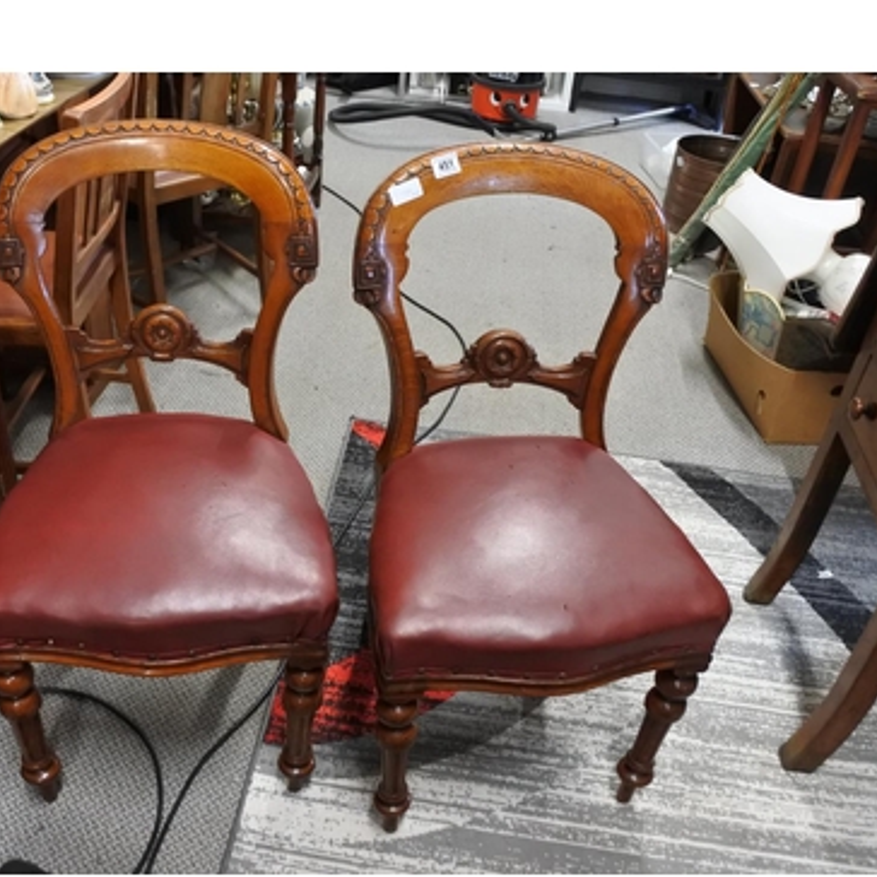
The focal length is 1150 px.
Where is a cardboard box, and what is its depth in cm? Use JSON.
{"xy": [764, 377], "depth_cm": 230.1}
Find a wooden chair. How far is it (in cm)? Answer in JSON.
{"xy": [524, 502], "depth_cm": 142.7}
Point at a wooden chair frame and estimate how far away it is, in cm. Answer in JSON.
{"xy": [155, 343], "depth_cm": 151.3}
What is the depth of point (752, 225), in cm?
234.7
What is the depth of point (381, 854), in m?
1.518
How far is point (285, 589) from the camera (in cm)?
132.8
